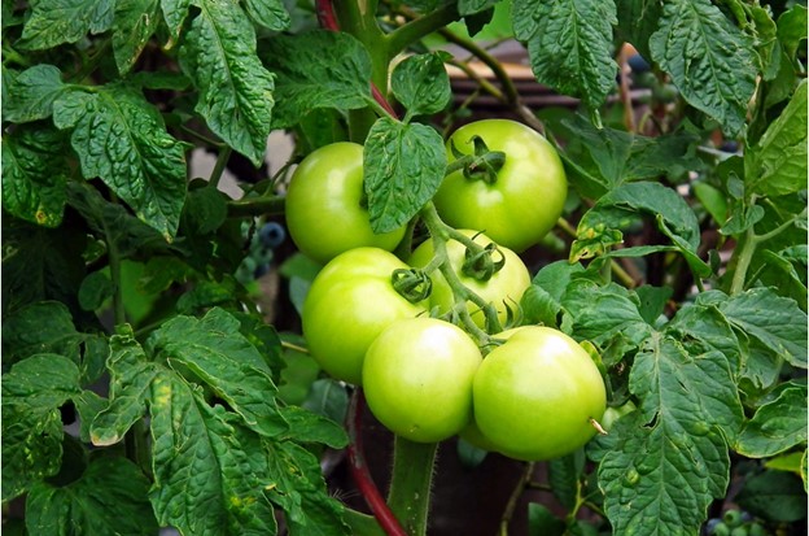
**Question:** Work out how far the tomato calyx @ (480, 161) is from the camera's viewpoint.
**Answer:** 88.5 cm

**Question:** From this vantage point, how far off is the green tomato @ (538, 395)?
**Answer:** 79.1 cm

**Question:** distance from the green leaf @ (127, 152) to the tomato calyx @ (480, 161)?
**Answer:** 18.3 cm

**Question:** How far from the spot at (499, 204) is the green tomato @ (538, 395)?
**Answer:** 13.4 cm

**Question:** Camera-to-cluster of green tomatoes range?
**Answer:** 84.6 cm

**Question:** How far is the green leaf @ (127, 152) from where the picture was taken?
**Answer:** 82.0 cm

